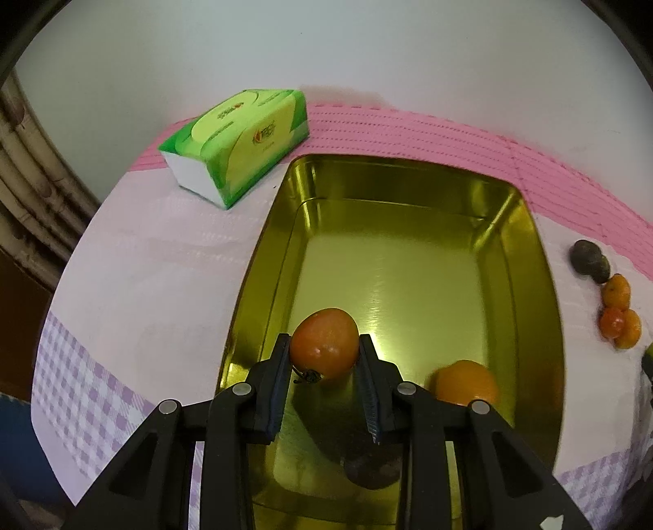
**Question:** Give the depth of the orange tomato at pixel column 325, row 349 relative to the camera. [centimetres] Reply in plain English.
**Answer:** The orange tomato at pixel column 325, row 349 has a depth from the camera of 9.9 centimeters.

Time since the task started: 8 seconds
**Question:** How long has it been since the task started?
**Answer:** 8 seconds

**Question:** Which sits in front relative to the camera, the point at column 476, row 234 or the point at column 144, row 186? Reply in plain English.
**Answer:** In the depth comparison of the point at column 476, row 234 and the point at column 144, row 186, the closer one is the point at column 476, row 234.

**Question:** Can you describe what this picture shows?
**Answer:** A black gripper holds a reddish-orange tomato over a shiny gold tray with another orange item in it, while a green and white box and some small produce sit nearby on a table.

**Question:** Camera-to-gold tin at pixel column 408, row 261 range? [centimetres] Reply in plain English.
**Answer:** The distance between the lens and the gold tin at pixel column 408, row 261 is 17.2 centimeters.

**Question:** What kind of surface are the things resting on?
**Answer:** A table with a patterned cloth

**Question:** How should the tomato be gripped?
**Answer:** Gently, to avoid crushing it

